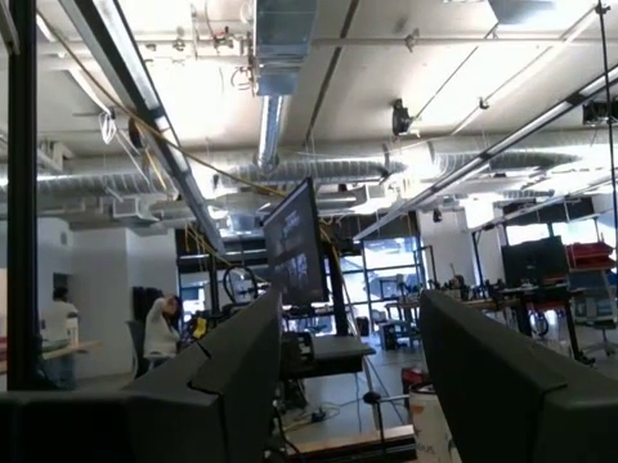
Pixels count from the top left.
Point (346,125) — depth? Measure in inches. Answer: 159.0 in
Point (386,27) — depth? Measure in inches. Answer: 111.4 in
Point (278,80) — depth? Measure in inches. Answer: 107.4 in
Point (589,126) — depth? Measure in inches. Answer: 177.1 in
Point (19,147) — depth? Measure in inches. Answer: 26.3 in
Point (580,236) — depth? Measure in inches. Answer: 201.6 in
